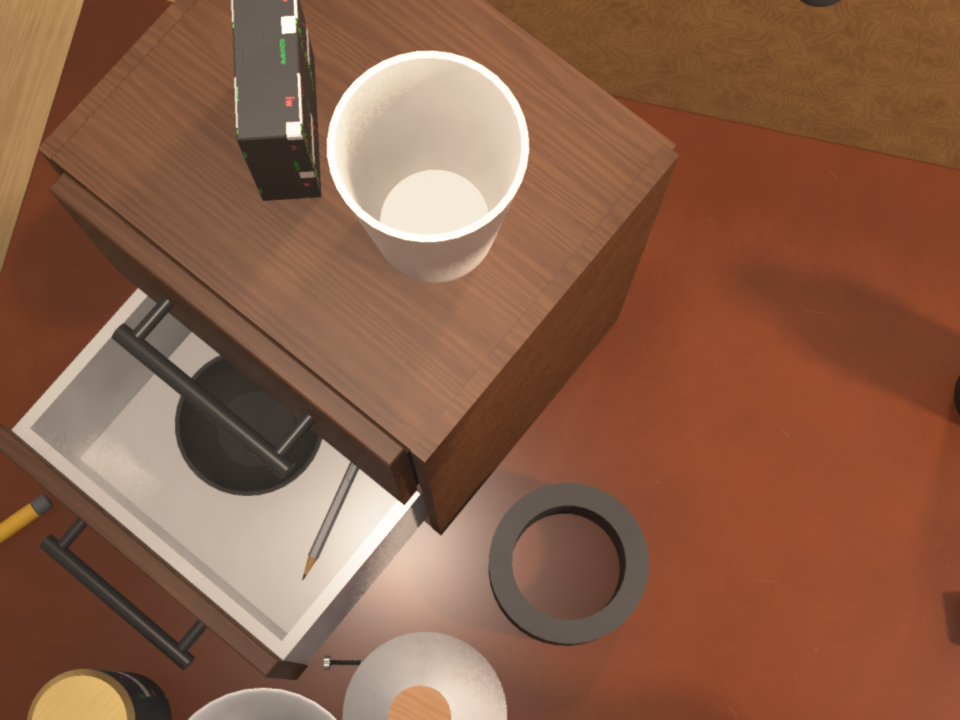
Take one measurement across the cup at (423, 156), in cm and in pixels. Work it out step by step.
Real size ≈ 9.2 cm
Opposite edges: (378, 247), (471, 60)
Size in pixels = √((471 - 378)² + (247 - 60)²) = 209 px
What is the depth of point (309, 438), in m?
1.053
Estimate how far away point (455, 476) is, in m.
0.889
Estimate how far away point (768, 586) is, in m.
1.060
